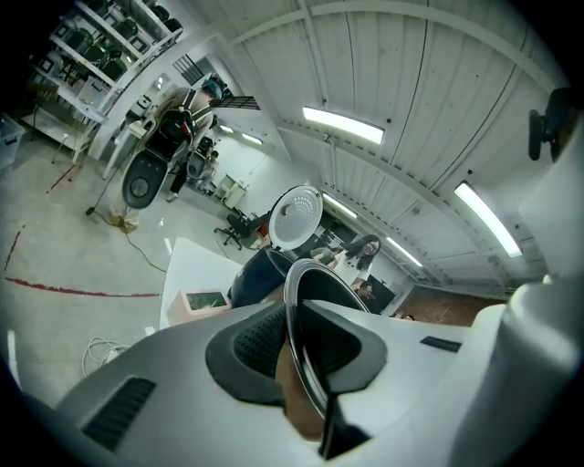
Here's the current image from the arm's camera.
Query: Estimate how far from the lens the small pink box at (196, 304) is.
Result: about 0.8 ft
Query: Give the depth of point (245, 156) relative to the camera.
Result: about 13.9 ft
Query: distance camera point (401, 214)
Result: about 8.6 ft
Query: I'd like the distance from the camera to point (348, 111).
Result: about 5.1 ft
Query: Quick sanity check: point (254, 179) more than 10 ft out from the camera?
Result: yes
